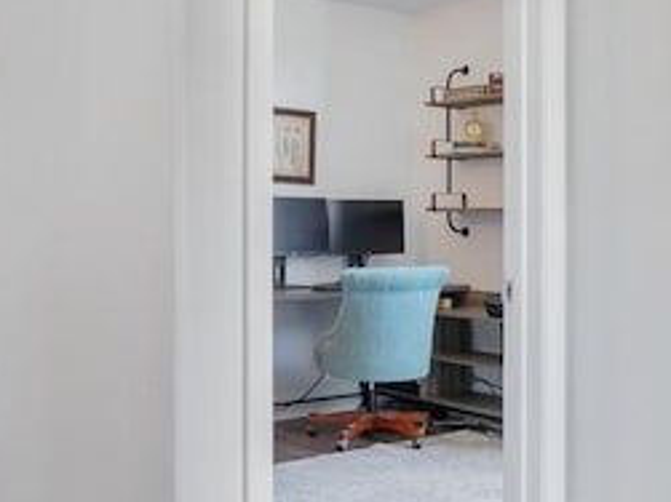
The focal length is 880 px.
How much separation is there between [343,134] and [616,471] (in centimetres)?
376

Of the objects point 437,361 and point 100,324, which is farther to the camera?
point 437,361

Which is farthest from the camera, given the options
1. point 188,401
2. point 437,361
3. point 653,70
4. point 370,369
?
point 437,361

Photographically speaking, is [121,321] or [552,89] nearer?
[121,321]

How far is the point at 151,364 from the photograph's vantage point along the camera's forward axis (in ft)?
5.19

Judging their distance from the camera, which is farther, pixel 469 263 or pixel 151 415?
pixel 469 263

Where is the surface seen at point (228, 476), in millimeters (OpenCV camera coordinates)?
(-192, 398, 1545)

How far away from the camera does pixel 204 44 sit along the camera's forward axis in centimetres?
150

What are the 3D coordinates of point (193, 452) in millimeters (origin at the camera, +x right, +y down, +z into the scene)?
(-248, 349, 1508)

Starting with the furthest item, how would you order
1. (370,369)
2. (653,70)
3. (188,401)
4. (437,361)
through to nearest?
(437,361) → (370,369) → (653,70) → (188,401)

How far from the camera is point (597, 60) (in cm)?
209

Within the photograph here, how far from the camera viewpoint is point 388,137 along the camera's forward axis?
18.9 feet

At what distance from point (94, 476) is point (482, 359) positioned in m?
3.58

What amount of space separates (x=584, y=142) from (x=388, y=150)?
3680 mm

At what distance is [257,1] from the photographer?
1564 mm

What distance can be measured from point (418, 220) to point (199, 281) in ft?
14.5

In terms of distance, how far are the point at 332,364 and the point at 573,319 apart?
2407mm

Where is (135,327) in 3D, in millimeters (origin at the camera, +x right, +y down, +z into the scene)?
(-381, 144, 1635)

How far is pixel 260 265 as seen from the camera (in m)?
1.57

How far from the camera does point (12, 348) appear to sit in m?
2.21

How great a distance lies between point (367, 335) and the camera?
14.3ft

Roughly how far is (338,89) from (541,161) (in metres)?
3.52

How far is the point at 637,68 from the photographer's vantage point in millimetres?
2013
